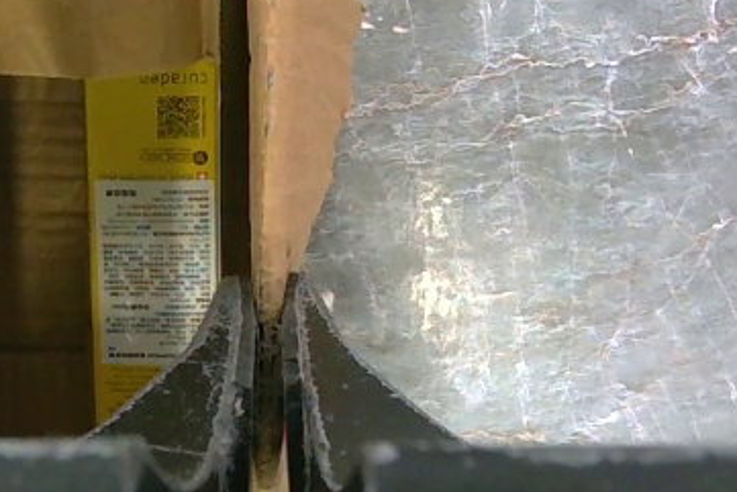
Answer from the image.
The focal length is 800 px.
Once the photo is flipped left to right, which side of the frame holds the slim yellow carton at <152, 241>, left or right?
right
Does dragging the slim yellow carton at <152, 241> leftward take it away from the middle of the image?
yes
